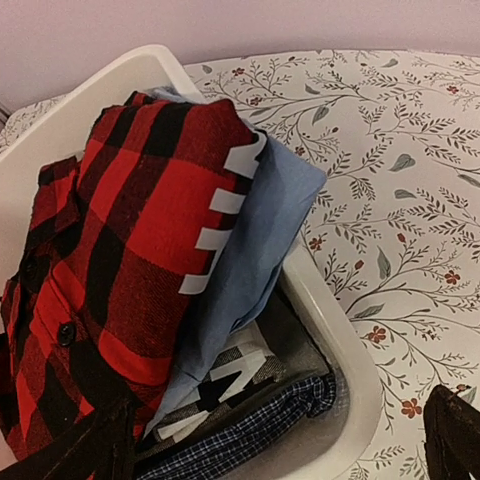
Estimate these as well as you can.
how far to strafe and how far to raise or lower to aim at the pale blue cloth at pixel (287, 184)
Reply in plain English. That's 0.004m to the right and 0.047m up.
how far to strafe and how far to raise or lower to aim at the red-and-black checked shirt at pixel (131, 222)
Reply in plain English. That's 0.059m to the left and 0.038m up.
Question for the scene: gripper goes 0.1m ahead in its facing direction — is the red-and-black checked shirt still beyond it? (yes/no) no
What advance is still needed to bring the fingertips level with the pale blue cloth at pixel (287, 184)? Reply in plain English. 0.075m.
